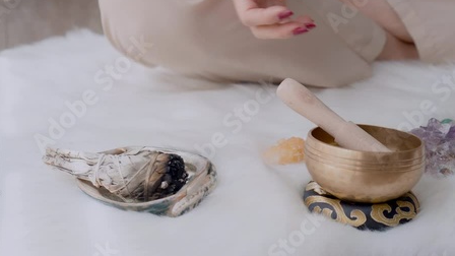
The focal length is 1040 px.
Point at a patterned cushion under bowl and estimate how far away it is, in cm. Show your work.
Location: (362, 209)
Edges: (305, 202), (415, 215)
Apparent size = √((415 − 305)² + (215 − 202)²) = 111 px
True size ≈ 9.6 cm
Distance = focal length × true size / apparent size = 1040 × 9.6 / 111 = 89.9 cm
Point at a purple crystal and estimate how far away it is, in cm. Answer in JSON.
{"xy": [447, 146], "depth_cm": 99.0}
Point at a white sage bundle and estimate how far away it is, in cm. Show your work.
Location: (125, 171)
Edges: (44, 160), (186, 179)
Apparent size = √((186 − 44)² + (179 − 160)²) = 143 px
True size ≈ 13.2 cm
Distance = focal length × true size / apparent size = 1040 × 13.2 / 143 = 96.0 cm
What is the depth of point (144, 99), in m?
1.22
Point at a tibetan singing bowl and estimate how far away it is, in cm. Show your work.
Location: (366, 166)
Edges: (306, 164), (424, 167)
Apparent size = √((424 − 306)² + (167 − 164)²) = 118 px
True size ≈ 10.0 cm
Distance = focal length × true size / apparent size = 1040 × 10.0 / 118 = 88.1 cm
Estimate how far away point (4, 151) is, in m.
1.06
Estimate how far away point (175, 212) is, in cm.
91.4
